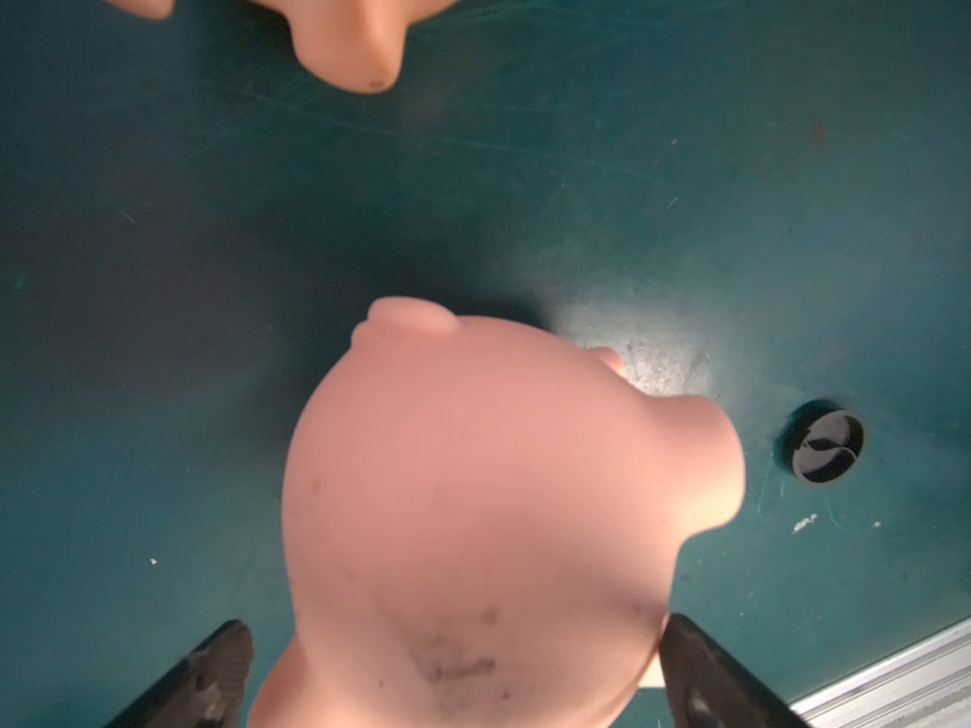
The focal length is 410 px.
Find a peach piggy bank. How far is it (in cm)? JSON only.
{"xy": [497, 498], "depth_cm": 8.1}
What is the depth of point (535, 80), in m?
0.131
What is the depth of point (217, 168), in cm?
12.9
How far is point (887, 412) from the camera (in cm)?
19.0
